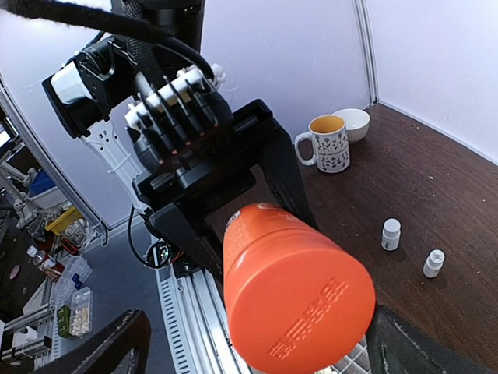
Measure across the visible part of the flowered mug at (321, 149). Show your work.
Physical size ~ 13.3 cm
Edge pixels: (318, 117), (324, 171)
Apparent size = sqrt((324 - 318)**2 + (171 - 117)**2) = 54 px
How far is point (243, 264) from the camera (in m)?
0.086
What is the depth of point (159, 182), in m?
0.157
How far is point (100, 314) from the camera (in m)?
0.504
